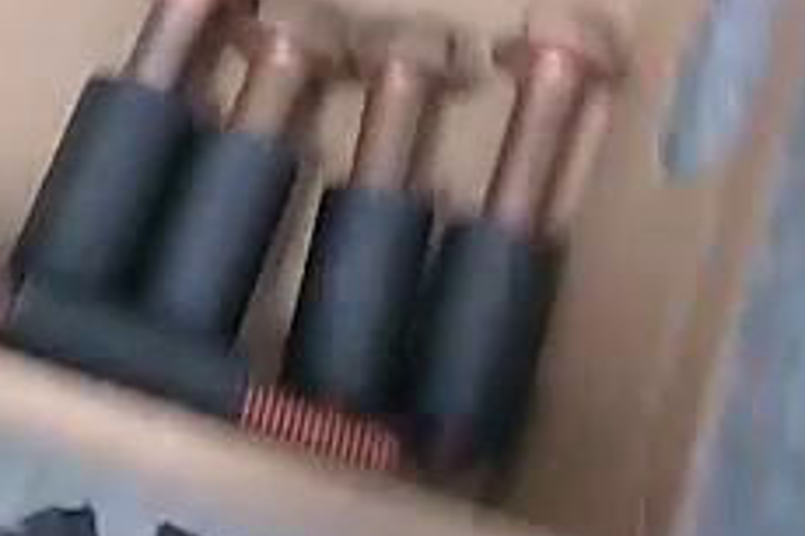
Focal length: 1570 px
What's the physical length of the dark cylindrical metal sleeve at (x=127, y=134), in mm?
33 millimetres or so.
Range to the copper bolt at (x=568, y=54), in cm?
The copper bolt at (x=568, y=54) sits about 26.3 centimetres away.
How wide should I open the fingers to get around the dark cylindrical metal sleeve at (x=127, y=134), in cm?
It measures about 1.8 centimetres.
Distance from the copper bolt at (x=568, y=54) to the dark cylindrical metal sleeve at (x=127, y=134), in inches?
Roughly 3.0 inches.
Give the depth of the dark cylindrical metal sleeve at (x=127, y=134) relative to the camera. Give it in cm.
Looks like 24.0 centimetres.
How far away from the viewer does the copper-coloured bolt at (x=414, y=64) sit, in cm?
I'd estimate 25.4 centimetres.
